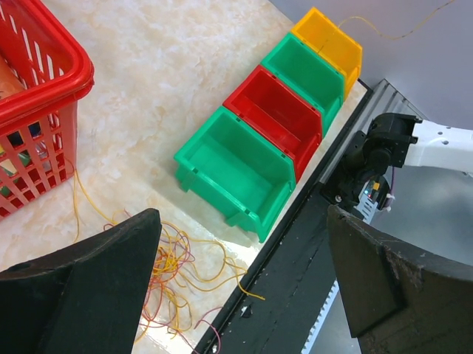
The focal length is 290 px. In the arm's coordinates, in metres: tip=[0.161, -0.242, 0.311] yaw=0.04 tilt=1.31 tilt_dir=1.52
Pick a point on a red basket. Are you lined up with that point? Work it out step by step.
Red basket: at (263, 102)
Where the gripper would land if lowered vertically: (172, 272)
Error right in the image: about 0.137 m
Error up in the image: about 0.315 m
Image right, in the arm's axes = (cos(yaw), sin(yaw)) = (cos(0.04), sin(0.04)) = (0.999, 0.040)
Image up, in the arm's axes = (-sin(yaw), cos(yaw)) = (-0.040, 0.999)
Move = error right * image right + error up * image up = 0.137 * (0.999, 0.040) + 0.315 * (-0.040, 0.999) = (0.124, 0.320) m
Target = tip + move = (0.161, -0.242) + (0.124, 0.320) = (0.285, 0.078) m
Distance to move = sqrt(0.124^2 + 0.320^2) = 0.343 m
Lined up (within 0.02 m)? 0.343 >= 0.02, so no
